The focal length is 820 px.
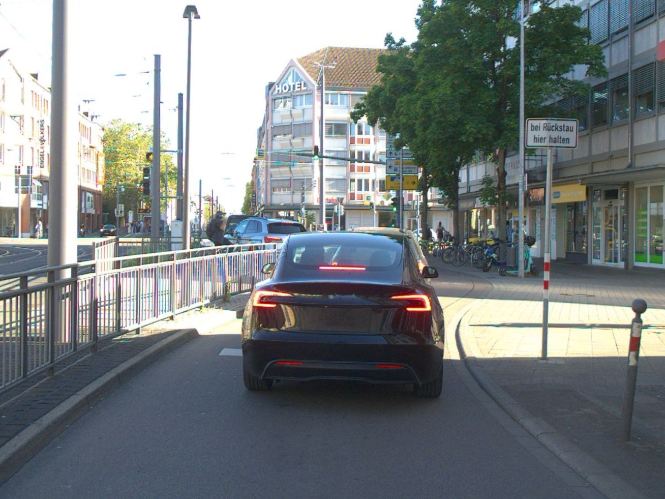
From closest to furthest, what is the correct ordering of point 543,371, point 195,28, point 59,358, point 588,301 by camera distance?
point 59,358 < point 543,371 < point 195,28 < point 588,301

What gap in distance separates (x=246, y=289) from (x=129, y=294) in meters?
5.69

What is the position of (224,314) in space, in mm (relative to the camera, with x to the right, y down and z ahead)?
(-1651, 950, 12500)

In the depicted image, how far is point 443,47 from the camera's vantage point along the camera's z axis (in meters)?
28.8

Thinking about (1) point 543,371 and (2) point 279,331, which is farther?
(1) point 543,371

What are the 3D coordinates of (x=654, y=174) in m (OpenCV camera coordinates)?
(10.30, -2.30, 26.82)

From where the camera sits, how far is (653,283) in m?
23.6

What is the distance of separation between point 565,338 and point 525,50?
18.9 m

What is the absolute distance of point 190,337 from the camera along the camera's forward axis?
417 inches

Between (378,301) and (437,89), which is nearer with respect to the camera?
(378,301)

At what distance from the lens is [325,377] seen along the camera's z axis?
273 inches

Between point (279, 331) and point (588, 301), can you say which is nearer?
point (279, 331)

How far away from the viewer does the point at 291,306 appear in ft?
22.5

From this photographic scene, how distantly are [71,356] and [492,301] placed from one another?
35.0ft

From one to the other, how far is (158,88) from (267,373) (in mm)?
19907

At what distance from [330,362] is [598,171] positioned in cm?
2834

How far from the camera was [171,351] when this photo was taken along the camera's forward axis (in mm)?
9678

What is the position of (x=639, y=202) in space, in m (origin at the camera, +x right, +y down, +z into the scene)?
(10.85, -1.61, 29.62)

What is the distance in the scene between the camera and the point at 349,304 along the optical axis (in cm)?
687

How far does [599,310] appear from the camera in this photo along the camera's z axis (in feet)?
51.1

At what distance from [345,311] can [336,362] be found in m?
0.41

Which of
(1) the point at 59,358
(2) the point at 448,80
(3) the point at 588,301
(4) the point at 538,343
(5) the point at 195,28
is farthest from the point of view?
(2) the point at 448,80

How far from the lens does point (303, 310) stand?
22.7 feet
